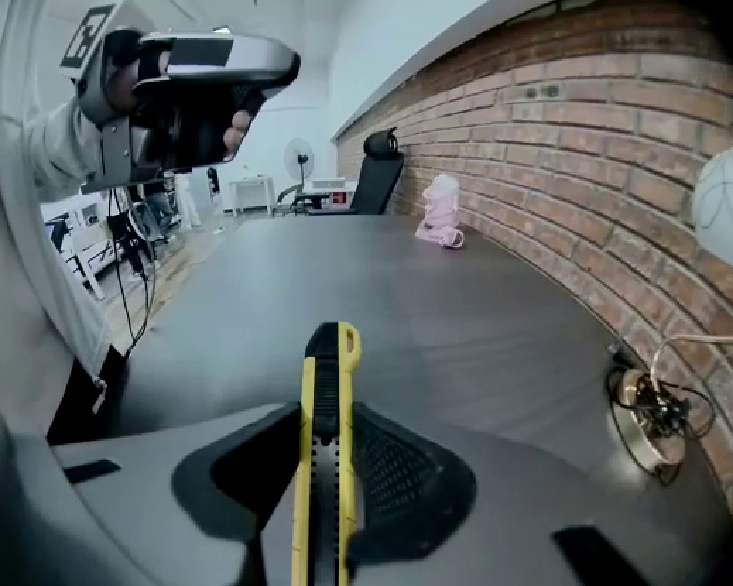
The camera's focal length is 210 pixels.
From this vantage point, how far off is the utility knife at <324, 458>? About 9.1 cm from the camera.
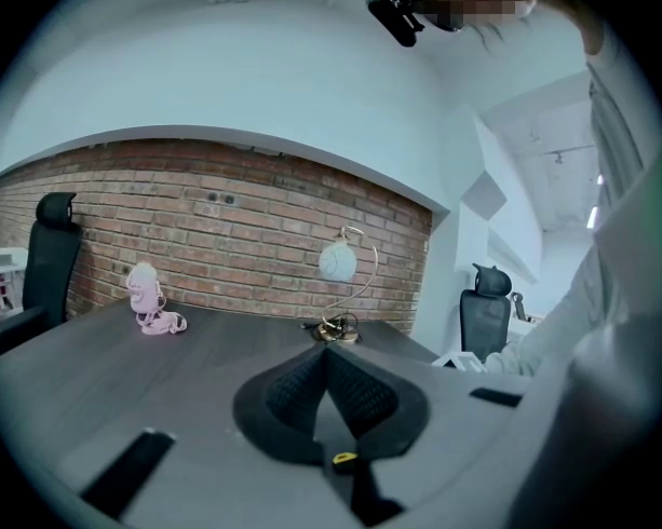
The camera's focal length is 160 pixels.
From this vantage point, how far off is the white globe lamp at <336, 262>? About 51.7 cm from the camera.
